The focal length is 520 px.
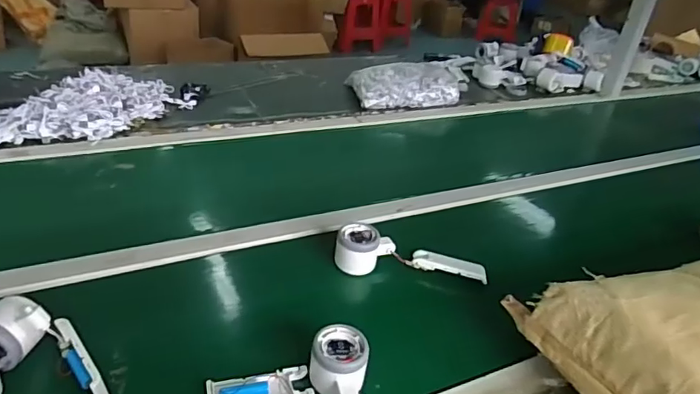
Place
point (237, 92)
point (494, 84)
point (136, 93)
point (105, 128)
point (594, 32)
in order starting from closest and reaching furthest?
1. point (105, 128)
2. point (136, 93)
3. point (237, 92)
4. point (494, 84)
5. point (594, 32)

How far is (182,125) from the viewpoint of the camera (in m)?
1.050

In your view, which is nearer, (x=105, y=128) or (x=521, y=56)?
(x=105, y=128)

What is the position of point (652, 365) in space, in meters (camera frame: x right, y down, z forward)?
(0.267, 0.147, 0.485)

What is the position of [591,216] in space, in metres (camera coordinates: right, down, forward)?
(0.746, 0.054, 1.655)

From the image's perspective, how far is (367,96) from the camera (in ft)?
3.959

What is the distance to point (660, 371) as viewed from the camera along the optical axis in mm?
478

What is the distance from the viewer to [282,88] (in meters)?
1.329

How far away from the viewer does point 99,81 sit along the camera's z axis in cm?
101.4

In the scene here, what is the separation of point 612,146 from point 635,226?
232mm

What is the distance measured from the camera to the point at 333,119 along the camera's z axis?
1.156 metres

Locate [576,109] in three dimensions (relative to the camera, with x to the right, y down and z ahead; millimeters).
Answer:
(655, -259, 1521)

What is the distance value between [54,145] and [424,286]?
68.9cm

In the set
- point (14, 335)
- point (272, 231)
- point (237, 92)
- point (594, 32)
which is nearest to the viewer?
point (14, 335)

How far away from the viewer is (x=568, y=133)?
159.6 centimetres

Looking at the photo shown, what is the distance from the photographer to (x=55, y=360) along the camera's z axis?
1.748ft

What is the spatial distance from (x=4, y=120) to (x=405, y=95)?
2.766 feet

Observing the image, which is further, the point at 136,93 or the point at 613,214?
the point at 613,214

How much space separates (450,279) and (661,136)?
1.038 m

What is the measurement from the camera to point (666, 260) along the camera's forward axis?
1.441 metres

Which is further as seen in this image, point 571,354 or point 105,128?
point 105,128

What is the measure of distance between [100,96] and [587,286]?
2.961ft

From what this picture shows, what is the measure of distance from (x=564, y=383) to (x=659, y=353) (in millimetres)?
126
